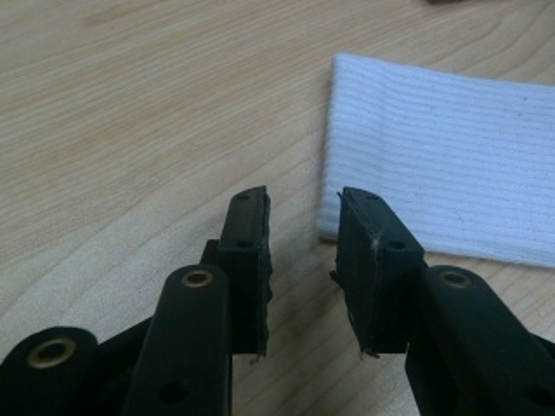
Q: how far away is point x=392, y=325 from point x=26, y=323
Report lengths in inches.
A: 4.1 inches
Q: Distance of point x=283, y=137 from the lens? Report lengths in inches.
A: 5.4 inches
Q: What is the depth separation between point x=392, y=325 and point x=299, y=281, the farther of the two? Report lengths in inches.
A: 1.6 inches
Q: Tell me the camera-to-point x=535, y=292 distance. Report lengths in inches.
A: 4.4 inches
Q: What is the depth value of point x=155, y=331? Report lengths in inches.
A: 2.3 inches
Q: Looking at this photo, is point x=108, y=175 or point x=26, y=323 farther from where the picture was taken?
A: point x=108, y=175
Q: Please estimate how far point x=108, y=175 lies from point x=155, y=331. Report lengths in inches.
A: 3.5 inches
